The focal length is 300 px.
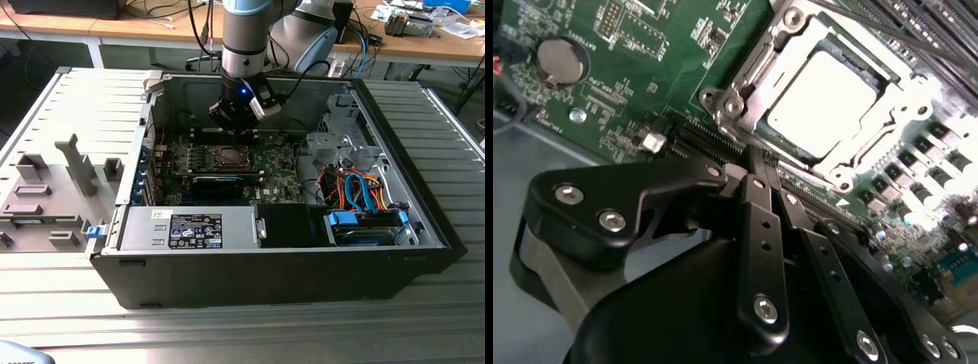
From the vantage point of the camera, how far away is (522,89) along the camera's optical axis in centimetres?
15.0

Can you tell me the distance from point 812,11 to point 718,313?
124 millimetres

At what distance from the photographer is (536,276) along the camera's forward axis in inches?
3.02

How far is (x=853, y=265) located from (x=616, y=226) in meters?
0.08

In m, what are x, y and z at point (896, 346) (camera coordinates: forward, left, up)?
(0.082, -0.045, -0.046)

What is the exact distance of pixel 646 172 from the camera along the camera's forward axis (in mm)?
95

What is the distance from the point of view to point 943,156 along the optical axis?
159mm

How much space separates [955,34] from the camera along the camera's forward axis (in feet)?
0.43

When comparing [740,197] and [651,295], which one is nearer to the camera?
[651,295]

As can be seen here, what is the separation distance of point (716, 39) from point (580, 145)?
9.4 cm

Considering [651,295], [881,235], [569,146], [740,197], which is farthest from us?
[881,235]

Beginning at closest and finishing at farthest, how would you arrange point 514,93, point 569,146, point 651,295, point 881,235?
point 651,295
point 514,93
point 569,146
point 881,235

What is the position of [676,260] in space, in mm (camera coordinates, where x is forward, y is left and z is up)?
(76, 15, -20)

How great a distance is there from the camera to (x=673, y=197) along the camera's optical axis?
0.10 meters

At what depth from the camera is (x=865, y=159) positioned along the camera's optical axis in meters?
0.16

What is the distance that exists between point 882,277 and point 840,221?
0.09m

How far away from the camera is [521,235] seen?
7.5 centimetres

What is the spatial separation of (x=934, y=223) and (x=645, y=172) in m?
0.19

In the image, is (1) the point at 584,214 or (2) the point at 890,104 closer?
(1) the point at 584,214

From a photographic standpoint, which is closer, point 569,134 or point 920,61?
point 920,61

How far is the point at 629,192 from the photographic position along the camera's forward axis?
0.274 feet

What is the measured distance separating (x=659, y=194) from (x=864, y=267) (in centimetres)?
7.3

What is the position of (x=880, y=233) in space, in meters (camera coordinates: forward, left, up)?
(0.187, -0.091, -0.033)
